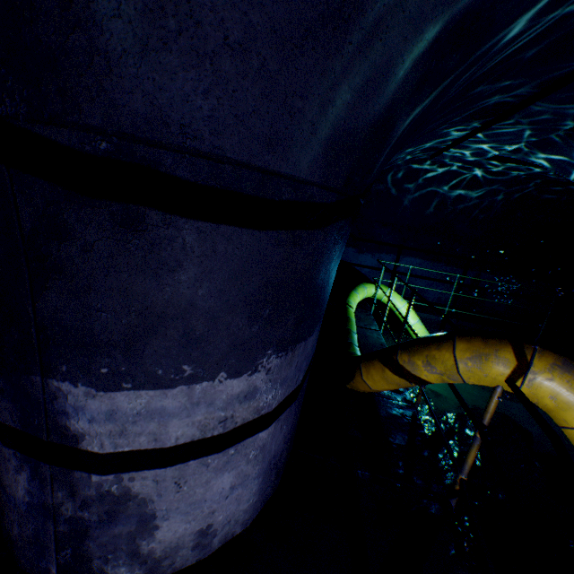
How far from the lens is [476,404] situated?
554 centimetres

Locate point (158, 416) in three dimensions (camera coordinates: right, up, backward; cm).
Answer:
(-58, -59, -130)

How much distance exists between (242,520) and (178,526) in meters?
0.51

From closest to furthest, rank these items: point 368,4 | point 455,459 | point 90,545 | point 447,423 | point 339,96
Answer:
point 368,4 < point 339,96 < point 90,545 < point 455,459 < point 447,423

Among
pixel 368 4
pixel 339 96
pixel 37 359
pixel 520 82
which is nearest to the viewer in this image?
pixel 368 4

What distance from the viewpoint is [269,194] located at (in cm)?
112

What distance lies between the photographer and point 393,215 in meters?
8.62

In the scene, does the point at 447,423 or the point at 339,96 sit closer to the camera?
the point at 339,96

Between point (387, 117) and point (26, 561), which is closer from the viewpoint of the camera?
point (387, 117)

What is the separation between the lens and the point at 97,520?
1.39 meters

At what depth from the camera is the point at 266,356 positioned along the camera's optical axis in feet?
5.02

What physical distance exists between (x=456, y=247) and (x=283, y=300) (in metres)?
9.01

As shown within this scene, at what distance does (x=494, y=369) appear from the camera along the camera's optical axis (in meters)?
2.08

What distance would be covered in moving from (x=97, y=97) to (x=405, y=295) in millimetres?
9633

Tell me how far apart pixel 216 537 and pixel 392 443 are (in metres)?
1.93

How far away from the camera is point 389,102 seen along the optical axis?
1.24m

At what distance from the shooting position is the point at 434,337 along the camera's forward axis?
97.2 inches

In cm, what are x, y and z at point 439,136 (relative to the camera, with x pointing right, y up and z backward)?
(259, 255, -486)

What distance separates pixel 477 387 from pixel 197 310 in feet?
23.0

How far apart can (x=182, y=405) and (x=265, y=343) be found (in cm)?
48

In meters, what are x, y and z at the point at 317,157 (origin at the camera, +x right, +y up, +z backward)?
(0.13, 0.53, -1.18)

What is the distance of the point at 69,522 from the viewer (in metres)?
1.40

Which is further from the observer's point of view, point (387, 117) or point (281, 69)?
point (387, 117)
